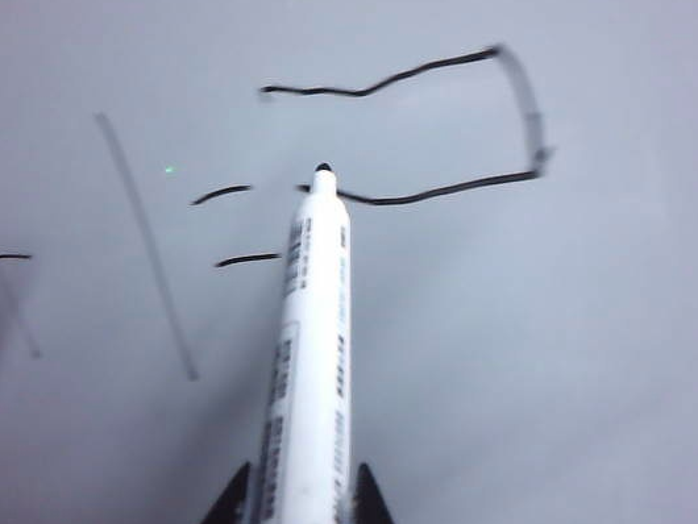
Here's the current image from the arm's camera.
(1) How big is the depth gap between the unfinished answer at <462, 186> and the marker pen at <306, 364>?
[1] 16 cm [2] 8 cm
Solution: 2
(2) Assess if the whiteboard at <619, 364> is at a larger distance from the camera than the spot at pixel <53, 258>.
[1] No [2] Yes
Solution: 1
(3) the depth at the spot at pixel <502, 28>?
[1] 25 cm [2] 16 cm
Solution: 2
